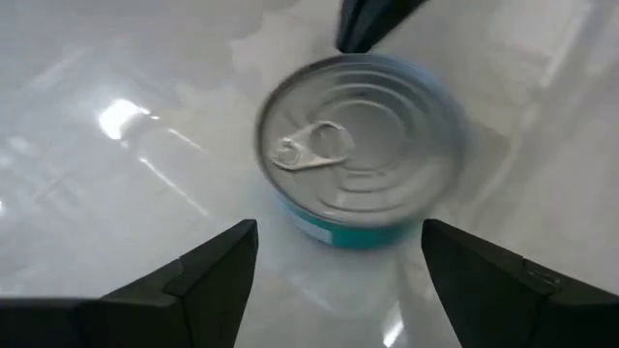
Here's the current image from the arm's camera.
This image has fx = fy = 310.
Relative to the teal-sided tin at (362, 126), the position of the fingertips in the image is lower.
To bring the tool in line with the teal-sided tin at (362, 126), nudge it right.
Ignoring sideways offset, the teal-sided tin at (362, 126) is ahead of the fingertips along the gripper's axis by 3 centimetres.
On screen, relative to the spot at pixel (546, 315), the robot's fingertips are higher.
